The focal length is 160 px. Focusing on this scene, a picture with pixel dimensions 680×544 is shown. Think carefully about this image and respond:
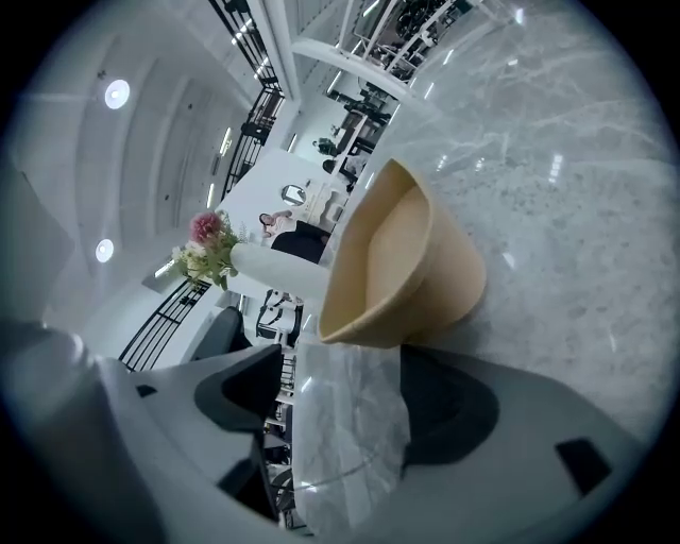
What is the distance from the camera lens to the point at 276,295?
3872mm

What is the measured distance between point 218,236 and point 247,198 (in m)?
3.592

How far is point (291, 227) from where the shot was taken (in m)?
2.450

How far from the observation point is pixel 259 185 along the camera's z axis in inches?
115.46

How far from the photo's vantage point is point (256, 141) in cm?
372.8

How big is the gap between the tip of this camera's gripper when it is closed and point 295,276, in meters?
0.189

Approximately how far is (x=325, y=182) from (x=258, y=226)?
1756mm

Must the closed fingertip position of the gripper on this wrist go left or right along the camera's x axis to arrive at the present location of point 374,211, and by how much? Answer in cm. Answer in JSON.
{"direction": "right", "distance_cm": 4.8}

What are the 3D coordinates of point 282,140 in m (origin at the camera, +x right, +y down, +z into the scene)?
(-1.594, -3.573, 3.592)

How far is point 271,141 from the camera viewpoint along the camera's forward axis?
3.548 m

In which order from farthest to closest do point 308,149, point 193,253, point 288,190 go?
point 308,149 → point 288,190 → point 193,253

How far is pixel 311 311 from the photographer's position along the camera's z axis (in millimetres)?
429

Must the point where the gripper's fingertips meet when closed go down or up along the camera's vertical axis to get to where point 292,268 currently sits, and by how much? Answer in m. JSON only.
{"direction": "up", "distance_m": 0.056}

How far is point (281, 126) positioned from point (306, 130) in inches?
40.78

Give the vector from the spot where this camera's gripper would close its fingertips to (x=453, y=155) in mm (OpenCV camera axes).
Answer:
(119, -166, 12)

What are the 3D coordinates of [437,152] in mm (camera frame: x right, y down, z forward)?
(112, -135, 143)

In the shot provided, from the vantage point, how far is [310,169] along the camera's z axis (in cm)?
289.4

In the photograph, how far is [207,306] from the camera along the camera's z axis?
3228mm

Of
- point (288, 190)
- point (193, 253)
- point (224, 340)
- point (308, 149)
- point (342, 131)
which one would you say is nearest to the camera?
point (224, 340)

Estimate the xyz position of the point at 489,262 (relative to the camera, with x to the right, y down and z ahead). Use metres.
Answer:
(0.105, -0.005, 0.089)

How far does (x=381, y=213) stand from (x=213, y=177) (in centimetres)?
864.7

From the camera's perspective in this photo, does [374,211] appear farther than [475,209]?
Yes

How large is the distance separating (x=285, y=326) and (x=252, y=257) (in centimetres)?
342.0

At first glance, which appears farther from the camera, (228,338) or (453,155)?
(228,338)

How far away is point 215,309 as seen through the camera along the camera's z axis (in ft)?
10.788

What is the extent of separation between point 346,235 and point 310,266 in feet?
0.402

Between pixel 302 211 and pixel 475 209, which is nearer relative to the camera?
pixel 475 209
